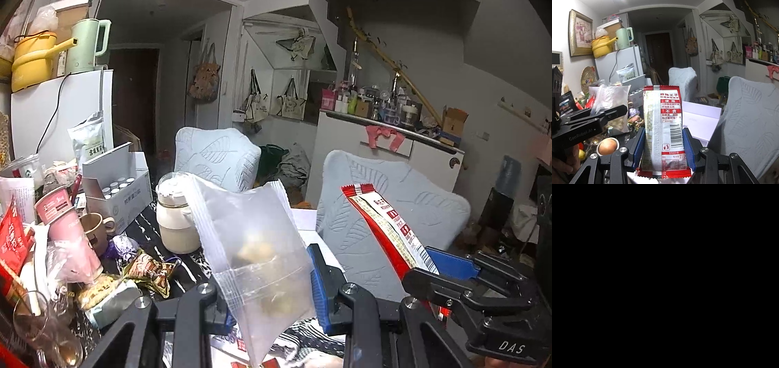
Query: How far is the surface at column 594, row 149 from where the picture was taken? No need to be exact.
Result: 330mm
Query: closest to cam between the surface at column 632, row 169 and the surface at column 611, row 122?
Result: the surface at column 632, row 169
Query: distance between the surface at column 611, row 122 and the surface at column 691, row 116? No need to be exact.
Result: 397mm
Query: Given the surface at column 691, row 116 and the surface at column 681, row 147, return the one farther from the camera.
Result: the surface at column 691, row 116
